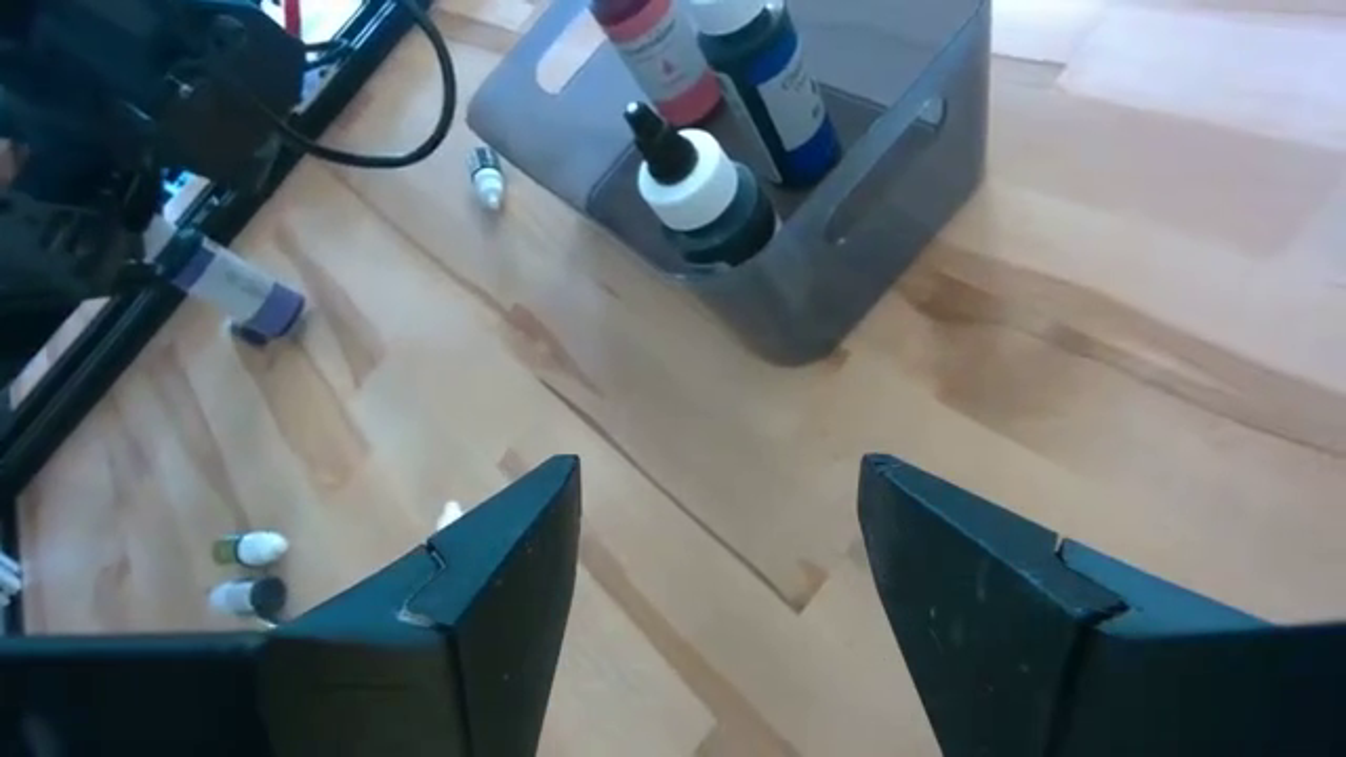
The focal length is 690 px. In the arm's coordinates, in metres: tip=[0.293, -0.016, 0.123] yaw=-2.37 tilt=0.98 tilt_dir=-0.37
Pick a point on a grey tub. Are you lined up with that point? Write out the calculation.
Grey tub: at (800, 232)
Spot straight below the gripper: (931, 614)
Gap right in the image ~ -0.004 m
Gap up in the image ~ 0.098 m
Image right, in the arm's axes = (cos(yaw), sin(yaw)) = (cos(-2.37), sin(-2.37)) = (-0.717, -0.697)
Image up, in the arm's axes = (-sin(yaw), cos(yaw)) = (0.697, -0.717)
Move = gap right * image right + gap up * image up = -0.004 * (-0.717, -0.697) + 0.098 * (0.697, -0.717) = (0.071, -0.067) m
New position = tip + move = (0.293, -0.016) + (0.071, -0.067) = (0.364, -0.083) m
Distance to move = sqrt(0.071**2 + (-0.067)**2) = 0.098 m
Lined up (within 0.02 m)? 0.098 >= 0.02, so no
